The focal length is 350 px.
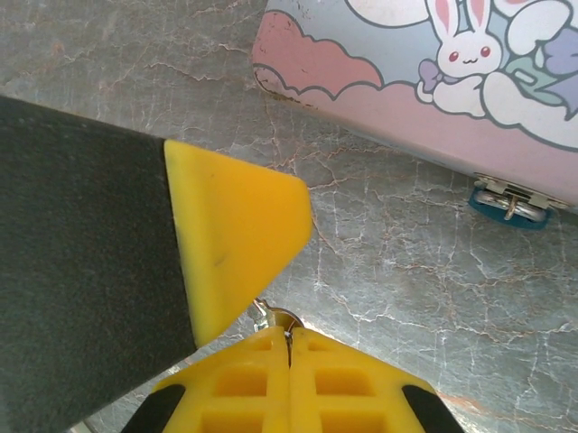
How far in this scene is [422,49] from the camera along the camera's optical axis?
8.8 centimetres

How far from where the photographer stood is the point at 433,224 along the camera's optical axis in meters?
0.156

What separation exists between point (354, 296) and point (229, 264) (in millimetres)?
124

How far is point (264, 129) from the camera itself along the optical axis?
202 millimetres

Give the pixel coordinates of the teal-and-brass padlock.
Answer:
(508,201)

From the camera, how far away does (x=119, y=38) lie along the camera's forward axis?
0.879 feet

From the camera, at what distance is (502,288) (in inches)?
5.63

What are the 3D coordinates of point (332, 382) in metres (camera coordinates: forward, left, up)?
(0.072, -0.008, -0.035)

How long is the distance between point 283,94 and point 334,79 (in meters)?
0.017

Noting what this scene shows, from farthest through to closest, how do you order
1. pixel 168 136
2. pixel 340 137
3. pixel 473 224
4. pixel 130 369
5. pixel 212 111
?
1. pixel 168 136
2. pixel 212 111
3. pixel 340 137
4. pixel 473 224
5. pixel 130 369

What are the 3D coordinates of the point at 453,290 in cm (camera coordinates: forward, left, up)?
(15.2, -7.0, -3.4)

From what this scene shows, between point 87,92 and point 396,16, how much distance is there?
0.928 ft

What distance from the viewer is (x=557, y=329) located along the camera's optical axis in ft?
0.440

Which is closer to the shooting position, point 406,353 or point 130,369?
point 130,369

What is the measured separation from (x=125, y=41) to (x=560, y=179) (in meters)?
0.291

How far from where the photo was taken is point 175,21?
23.8 centimetres

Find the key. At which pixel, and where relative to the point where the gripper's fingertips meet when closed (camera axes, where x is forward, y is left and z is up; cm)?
(276, 317), offset (0.3, 0.5, 0.7)

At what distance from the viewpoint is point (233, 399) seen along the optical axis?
6.0 cm

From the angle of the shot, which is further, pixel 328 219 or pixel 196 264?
pixel 328 219
